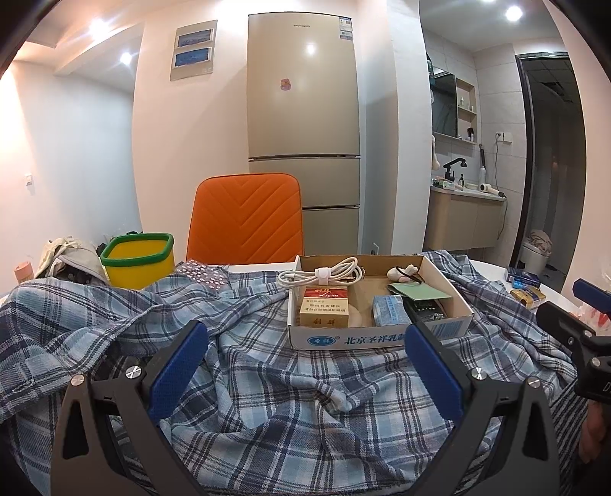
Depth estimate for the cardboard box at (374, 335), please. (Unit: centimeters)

24.8 centimeters

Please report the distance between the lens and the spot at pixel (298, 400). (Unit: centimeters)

19.5 centimeters

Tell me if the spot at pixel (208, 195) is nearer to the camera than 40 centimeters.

no

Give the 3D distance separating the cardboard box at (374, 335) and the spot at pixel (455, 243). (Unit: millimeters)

1488 millimeters

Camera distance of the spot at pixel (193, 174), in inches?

55.4 inches

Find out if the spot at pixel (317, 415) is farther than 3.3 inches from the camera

yes

